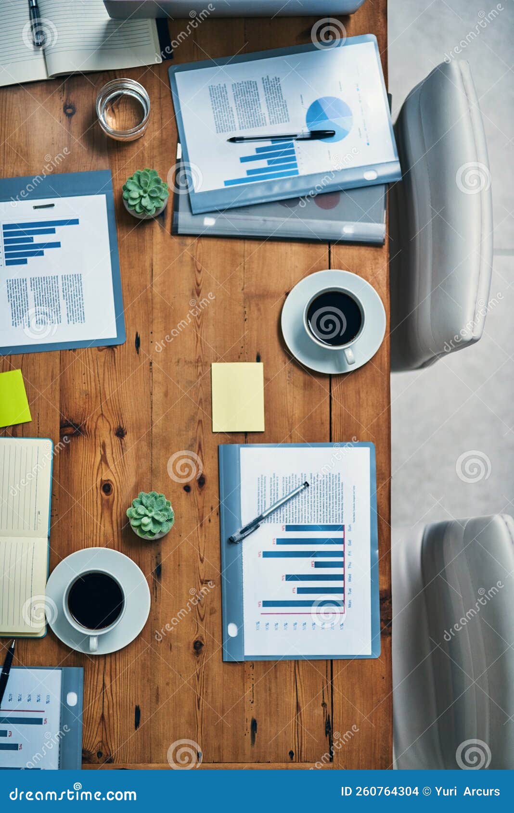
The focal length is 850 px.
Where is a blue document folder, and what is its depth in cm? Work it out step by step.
Position in the image: (280, 112)
Opposite edges: (179, 138), (389, 109)
Apparent size = √((389 − 179)² + (138 − 109)²) = 212 px
Physical size ≈ 30.7 cm
Depth = focal length × physical size / apparent size = 850 × 30.7 / 212 = 123.1 cm
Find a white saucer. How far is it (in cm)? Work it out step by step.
Position in the image: (124, 579)
Opposite edges: (81, 550), (120, 649)
Apparent size = √((120 − 81)² + (649 − 550)²) = 106 px
Physical size ≈ 14.6 cm
Depth = focal length × physical size / apparent size = 850 × 14.6 / 106 = 117.1 cm
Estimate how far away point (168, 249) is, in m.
1.23
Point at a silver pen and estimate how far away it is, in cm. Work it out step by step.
Position in the image: (264, 514)
Opposite edges: (229, 541), (307, 483)
Apparent size = √((307 − 229)² + (541 − 483)²) = 97 px
Physical size ≈ 13.6 cm
Depth = focal length × physical size / apparent size = 850 × 13.6 / 97 = 119.2 cm
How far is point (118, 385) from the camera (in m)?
1.22
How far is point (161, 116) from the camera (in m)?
1.24
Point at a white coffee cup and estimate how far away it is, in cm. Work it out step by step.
Position in the image: (81, 627)
Opposite edges: (91, 568), (93, 651)
Apparent size = √((93 − 91)² + (651 − 568)²) = 83 px
Physical size ≈ 10.9 cm
Depth = focal length × physical size / apparent size = 850 × 10.9 / 83 = 111.6 cm
